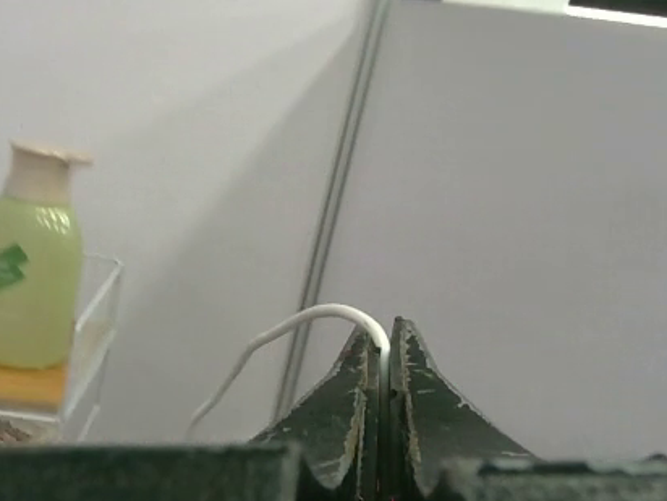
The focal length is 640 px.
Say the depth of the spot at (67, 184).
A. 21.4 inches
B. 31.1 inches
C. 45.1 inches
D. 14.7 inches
A

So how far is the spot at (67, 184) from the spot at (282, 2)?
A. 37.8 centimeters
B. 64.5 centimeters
B

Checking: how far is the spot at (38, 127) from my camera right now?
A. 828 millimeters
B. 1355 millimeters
A

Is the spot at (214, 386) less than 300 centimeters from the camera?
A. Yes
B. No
A

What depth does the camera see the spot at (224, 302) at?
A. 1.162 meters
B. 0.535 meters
A

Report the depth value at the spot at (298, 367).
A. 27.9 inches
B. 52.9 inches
B

